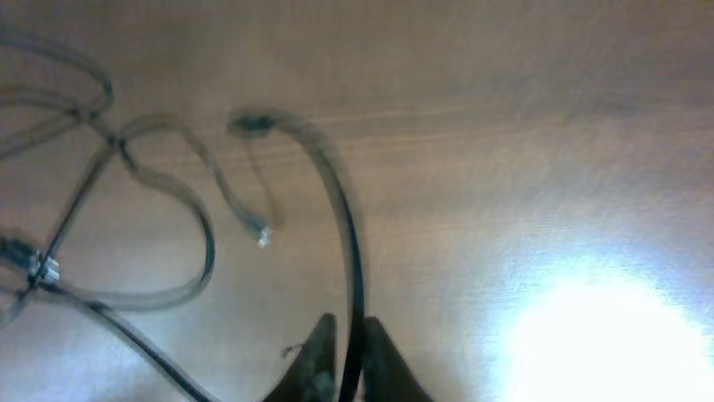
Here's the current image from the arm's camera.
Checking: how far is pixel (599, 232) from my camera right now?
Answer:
0.283 m
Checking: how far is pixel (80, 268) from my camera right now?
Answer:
0.344 m
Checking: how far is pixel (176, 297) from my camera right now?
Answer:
0.334 m
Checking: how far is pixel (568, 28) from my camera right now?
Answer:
0.275 m
